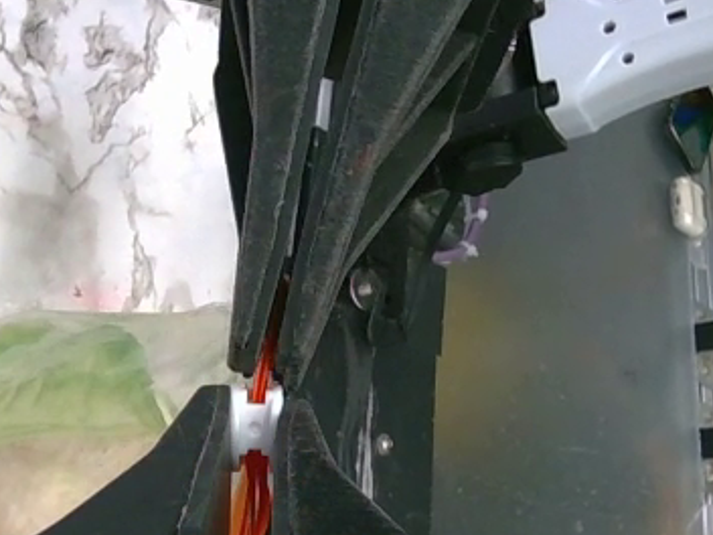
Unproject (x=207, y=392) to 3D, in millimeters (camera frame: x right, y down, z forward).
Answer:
(-27, 22, 139)

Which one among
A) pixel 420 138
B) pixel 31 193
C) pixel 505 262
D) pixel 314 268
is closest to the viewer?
pixel 314 268

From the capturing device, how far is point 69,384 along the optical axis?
0.615 feet

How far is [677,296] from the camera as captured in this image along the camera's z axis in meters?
0.831

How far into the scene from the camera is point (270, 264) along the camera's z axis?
0.429ft

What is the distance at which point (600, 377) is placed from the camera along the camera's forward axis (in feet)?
2.273

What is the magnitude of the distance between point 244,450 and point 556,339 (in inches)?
22.65

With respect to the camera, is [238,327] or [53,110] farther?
[53,110]

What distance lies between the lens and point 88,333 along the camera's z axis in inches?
7.83

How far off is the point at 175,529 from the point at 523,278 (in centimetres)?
58.4

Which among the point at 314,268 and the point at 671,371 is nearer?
the point at 314,268

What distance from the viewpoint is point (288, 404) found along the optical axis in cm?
13.3

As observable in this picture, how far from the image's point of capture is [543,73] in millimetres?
417

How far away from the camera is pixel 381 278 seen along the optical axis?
0.515 meters

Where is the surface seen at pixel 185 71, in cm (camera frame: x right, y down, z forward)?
(-9.9, -11.2, 45.6)

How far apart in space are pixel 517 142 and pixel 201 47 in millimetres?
190

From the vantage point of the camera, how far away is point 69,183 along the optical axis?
38.6 cm

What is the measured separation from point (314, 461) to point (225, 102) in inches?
3.61

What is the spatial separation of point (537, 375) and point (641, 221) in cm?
26.2

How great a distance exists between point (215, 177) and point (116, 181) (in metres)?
0.065

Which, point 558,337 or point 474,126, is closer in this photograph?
point 474,126

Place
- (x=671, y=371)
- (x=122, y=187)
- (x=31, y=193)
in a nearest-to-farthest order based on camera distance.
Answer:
1. (x=31, y=193)
2. (x=122, y=187)
3. (x=671, y=371)

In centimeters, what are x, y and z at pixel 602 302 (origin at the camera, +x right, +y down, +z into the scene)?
(21.6, 3.2, 72.2)
